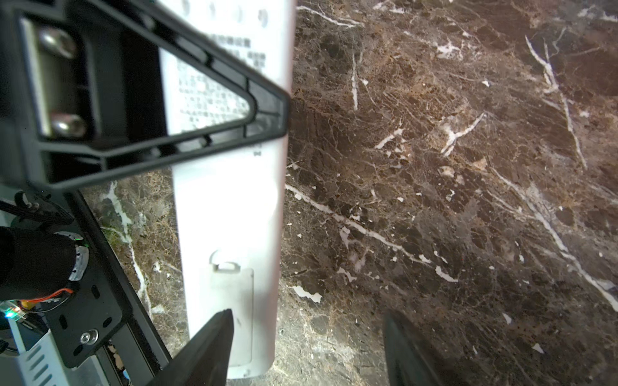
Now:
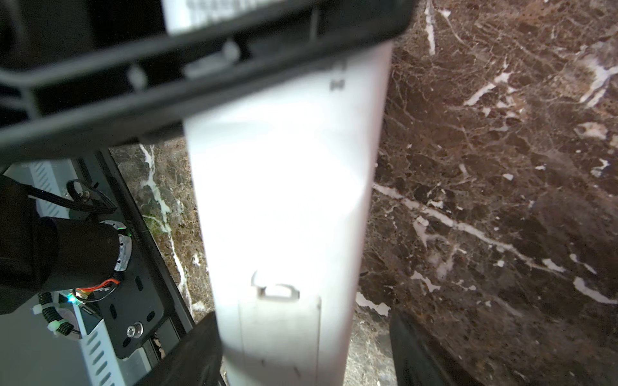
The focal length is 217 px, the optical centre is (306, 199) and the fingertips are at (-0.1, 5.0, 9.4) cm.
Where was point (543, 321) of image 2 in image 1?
[418, 296]
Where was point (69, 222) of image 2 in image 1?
[24, 231]
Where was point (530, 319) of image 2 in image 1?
[411, 296]
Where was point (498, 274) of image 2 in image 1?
[393, 267]
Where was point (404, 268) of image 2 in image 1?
[333, 265]
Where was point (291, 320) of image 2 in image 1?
[235, 285]
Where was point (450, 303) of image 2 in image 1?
[363, 289]
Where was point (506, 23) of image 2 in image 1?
[401, 95]
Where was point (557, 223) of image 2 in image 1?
[427, 231]
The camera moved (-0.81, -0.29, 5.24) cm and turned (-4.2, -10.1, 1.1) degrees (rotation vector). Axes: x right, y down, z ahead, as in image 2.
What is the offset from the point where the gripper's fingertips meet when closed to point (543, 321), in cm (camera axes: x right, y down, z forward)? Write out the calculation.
Match in image 1: (418, 296)
Lens distortion: small
Corrected for the turn = (418, 296) rotated by (4.2, 10.1, -1.1) degrees = (469, 285)
Shift in x = 469 - 543 = -74 px
Pixels from centre = 469 - 306 = 163 px
Depth = (focal length × move right - pixels from centre × move ahead) / shift = (217 × (-0.81) - 163 × 5.24) / (-74) = (-175.77 - 854.12) / (-74) = -1029.89 / (-74) = 13.9 cm
Right of the camera ≈ 15.3 cm
Down from the camera ≈ 7.3 cm
From the fingertips = (right, down, depth) - fingertips = (15.3, 7.3, 13.9) - (-0.1, 5.0, 9.4) = (15.4, 2.3, 4.5) cm
Would the fingertips close on that exact spot? no
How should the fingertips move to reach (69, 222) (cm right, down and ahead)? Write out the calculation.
Match in image 1: (24, 231)
Lens distortion: small
Corrected for the turn = (24, 231) rotated by (4.2, 10.1, -1.1) degrees = (110, 215)
Shift in x = 110 - 69 = 41 px
Pixels from centre = 110 - 306 = -196 px
Depth = (focal length × move right - pixels from centre × move ahead) / shift = (217 × (-0.81) - (-196) × 5.24) / 41 = (-175.77 - (-1027.04)) / 41 = 851.27 / 41 = 20.8 cm
Right of the camera ≈ -22.8 cm
Down from the camera ≈ 2.0 cm
From the fingertips = (right, down, depth) - fingertips = (-22.8, 2.0, 20.8) - (-0.1, 5.0, 9.4) = (-22.7, -3.0, 11.4) cm
Would the fingertips close on that exact spot? no
